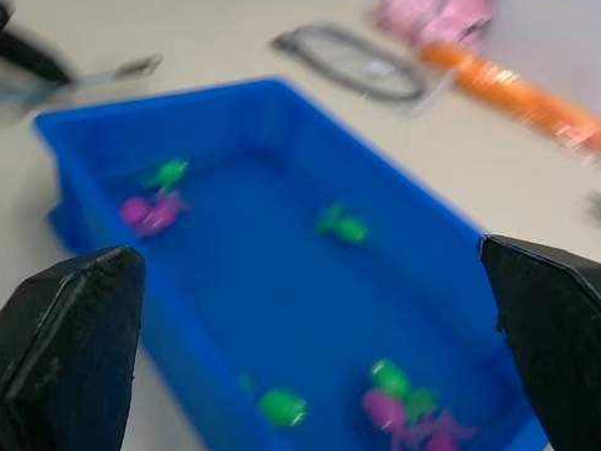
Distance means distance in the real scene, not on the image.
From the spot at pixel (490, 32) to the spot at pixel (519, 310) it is 0.791 m.
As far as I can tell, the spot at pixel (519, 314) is 0.088 m from the camera.
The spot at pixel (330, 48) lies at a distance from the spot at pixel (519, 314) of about 0.680 m.
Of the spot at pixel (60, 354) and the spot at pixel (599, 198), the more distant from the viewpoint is the spot at pixel (599, 198).
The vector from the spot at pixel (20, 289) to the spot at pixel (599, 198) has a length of 0.628 m.
